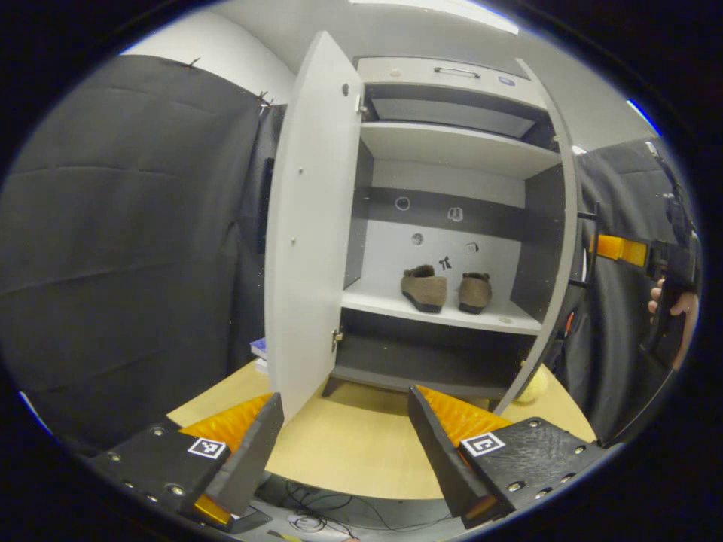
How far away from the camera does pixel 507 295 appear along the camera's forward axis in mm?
697

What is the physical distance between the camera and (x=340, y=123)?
36.3 cm

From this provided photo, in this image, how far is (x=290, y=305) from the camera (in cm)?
31.4

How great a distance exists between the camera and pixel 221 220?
97.6 cm

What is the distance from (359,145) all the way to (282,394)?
2.088 ft

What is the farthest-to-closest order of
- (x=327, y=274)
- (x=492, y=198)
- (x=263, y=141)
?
(x=263, y=141)
(x=492, y=198)
(x=327, y=274)

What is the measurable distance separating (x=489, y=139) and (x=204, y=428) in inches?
26.59

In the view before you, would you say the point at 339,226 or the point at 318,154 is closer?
the point at 318,154

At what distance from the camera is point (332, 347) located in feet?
1.774

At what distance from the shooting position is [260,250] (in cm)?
109.9

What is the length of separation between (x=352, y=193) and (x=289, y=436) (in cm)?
68.7

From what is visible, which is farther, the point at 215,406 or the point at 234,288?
the point at 234,288

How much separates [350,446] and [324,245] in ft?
1.830

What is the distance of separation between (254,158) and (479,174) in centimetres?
109.0

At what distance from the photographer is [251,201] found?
3.552ft

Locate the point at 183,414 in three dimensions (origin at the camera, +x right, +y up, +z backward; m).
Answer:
(-0.467, -0.445, -0.398)

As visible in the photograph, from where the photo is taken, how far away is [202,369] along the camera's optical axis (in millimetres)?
883

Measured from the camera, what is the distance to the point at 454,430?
0.281 feet

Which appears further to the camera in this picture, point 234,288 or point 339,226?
point 234,288

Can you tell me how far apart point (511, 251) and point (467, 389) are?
49.8cm

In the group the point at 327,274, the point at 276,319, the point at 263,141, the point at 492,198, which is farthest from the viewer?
the point at 263,141

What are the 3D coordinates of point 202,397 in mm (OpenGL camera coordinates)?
(-457, -425, -497)

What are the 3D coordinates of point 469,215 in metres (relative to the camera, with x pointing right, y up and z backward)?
(0.346, 0.198, -0.691)
